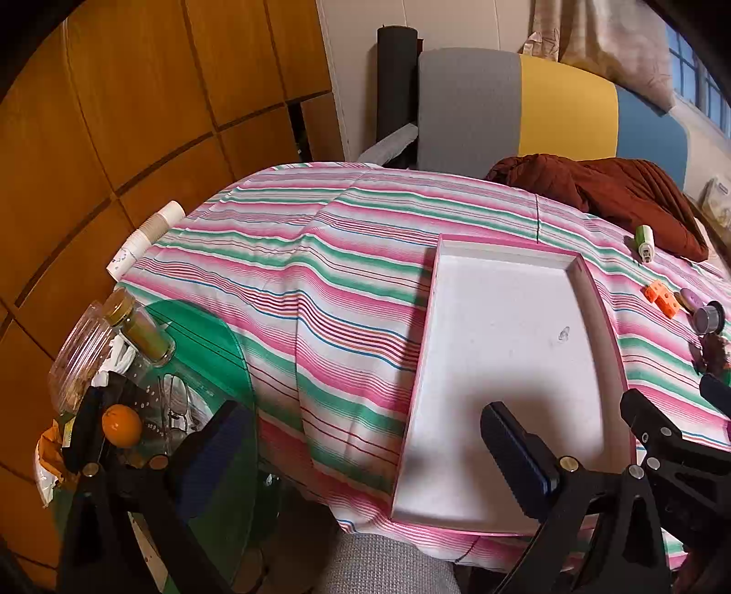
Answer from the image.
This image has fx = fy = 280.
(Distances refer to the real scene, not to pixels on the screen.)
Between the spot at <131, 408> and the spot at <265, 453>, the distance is 20.1 cm.
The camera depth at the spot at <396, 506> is 16.6 cm.
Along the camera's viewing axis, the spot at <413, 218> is 40.1 cm out.
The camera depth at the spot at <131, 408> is 24.4 cm.
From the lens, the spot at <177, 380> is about 26.4 cm away.
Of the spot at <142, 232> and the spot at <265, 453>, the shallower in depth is the spot at <265, 453>.
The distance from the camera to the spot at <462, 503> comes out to 16.0 cm.
